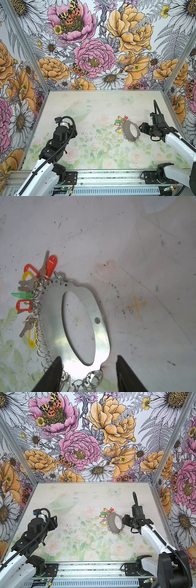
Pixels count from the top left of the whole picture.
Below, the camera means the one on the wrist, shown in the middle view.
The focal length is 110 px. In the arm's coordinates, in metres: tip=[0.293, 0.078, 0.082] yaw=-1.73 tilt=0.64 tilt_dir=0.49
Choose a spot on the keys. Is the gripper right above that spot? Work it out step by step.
Keys: pixel (31, 288)
Where the gripper would land: (108, 337)
Offset right in the image ~ -0.161 m
Offset up in the image ~ 0.076 m
Image right, in the arm's axes = (cos(yaw), sin(yaw)) = (cos(-1.73), sin(-1.73)) = (-0.159, -0.987)
Image up, in the arm's axes = (-sin(yaw), cos(yaw)) = (0.987, -0.159)
Move = offset right * image right + offset up * image up = -0.161 * (-0.159, -0.987) + 0.076 * (0.987, -0.159) = (0.101, 0.147) m
Target = tip + move = (0.293, 0.078) + (0.101, 0.147) = (0.394, 0.225) m
Distance to move = sqrt(0.101**2 + 0.147**2) = 0.178 m
Lined up (within 0.02 m)? 0.178 >= 0.02, so no
